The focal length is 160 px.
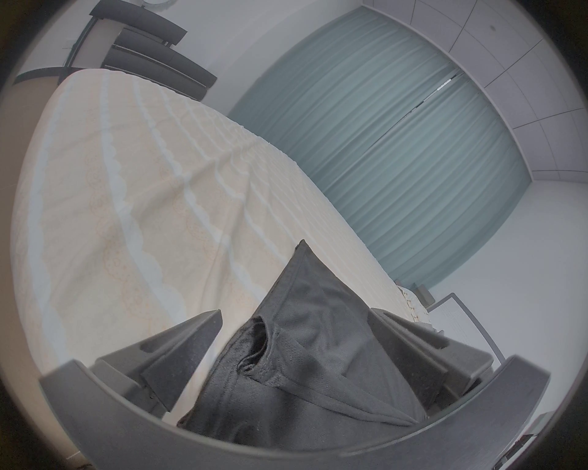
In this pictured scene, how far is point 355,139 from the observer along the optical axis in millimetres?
1397

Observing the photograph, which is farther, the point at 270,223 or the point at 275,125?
the point at 275,125

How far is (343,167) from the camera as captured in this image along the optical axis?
1502 mm

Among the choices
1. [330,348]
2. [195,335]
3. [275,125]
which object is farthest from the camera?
[275,125]

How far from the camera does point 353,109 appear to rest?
132.1 cm

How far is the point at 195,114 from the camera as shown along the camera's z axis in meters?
0.305

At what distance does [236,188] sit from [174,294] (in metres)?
0.192

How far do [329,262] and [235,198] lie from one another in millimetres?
242

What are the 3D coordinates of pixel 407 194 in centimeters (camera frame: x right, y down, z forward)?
(114.6, -41.4, 136.3)

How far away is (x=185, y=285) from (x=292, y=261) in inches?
5.84

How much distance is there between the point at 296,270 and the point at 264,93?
7.377 ft

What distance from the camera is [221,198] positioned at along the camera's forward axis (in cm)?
19.8

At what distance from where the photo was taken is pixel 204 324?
71 millimetres

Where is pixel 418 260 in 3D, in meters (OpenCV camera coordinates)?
(1.367, 0.274, 1.459)

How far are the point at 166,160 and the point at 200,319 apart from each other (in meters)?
0.190

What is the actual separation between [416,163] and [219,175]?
181.1 centimetres

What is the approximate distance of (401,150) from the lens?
1284mm

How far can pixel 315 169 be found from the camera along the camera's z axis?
1588 millimetres

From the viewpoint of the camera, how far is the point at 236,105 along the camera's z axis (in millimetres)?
1661

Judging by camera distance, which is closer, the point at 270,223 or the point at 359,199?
the point at 270,223

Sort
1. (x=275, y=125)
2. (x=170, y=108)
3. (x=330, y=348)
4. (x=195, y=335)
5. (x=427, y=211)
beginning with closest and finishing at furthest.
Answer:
1. (x=195, y=335)
2. (x=330, y=348)
3. (x=170, y=108)
4. (x=427, y=211)
5. (x=275, y=125)

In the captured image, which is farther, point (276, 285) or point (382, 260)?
point (382, 260)

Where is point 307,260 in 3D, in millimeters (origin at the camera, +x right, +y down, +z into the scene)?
(22, 41, 256)
